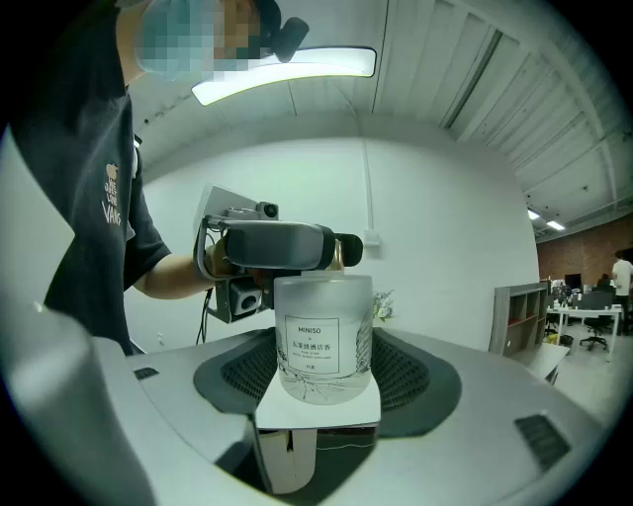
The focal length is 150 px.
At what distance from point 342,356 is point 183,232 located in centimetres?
165.1

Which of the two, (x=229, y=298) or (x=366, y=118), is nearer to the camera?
(x=229, y=298)

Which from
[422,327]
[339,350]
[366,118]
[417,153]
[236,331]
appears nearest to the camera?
[339,350]

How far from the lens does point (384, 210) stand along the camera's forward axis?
0.931 meters

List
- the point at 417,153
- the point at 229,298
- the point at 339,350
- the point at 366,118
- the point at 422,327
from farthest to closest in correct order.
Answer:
1. the point at 366,118
2. the point at 417,153
3. the point at 422,327
4. the point at 229,298
5. the point at 339,350

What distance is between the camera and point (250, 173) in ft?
3.718

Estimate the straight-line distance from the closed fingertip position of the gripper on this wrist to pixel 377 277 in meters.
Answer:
0.836

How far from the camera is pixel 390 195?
94.8 cm

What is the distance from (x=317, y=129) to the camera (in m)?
1.161

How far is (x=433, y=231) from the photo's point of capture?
2.828 feet

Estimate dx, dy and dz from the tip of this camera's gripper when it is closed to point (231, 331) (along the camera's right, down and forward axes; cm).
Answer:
(-60.1, 51.2, 79.1)

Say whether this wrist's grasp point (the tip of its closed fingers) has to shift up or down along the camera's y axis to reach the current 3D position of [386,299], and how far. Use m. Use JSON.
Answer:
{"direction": "down", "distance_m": 0.195}

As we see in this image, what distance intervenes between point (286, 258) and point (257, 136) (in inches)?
69.12

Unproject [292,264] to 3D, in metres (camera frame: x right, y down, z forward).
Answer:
(-0.015, 0.007, 0.085)

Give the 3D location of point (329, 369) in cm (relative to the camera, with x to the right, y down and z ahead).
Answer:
(0.7, 7.3, 7.9)

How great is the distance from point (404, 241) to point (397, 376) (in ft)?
3.152

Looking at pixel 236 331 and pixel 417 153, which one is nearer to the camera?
pixel 236 331

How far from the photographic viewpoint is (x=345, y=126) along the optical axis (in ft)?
3.734

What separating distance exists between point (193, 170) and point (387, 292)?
2.217 meters

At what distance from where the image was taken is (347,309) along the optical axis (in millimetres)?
84

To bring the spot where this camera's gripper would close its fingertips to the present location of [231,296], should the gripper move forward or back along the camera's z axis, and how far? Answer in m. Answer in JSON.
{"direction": "forward", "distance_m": 0.029}

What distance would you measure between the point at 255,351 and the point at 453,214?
1350 millimetres

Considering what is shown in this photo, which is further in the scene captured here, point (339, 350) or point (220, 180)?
point (220, 180)

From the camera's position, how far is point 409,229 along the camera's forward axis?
2.902 feet

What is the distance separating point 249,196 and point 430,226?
1.350 meters

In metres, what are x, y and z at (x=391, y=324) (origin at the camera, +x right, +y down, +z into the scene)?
(0.434, 0.433, 0.783)

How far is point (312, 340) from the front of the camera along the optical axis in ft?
0.266
